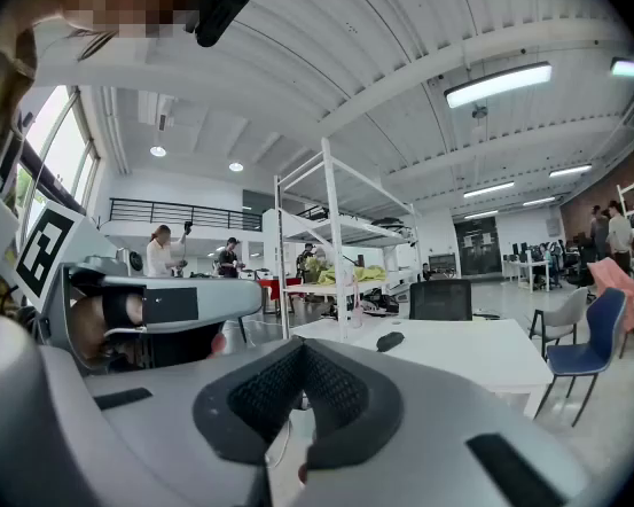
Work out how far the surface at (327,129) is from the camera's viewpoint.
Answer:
1.815 metres
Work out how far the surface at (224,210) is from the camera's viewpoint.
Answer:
6.153 metres
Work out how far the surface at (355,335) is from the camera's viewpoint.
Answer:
0.953 metres
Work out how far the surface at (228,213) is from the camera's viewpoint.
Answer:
6.287 metres
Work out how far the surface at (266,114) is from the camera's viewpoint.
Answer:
1.454 metres
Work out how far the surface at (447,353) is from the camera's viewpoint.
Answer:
0.561 metres
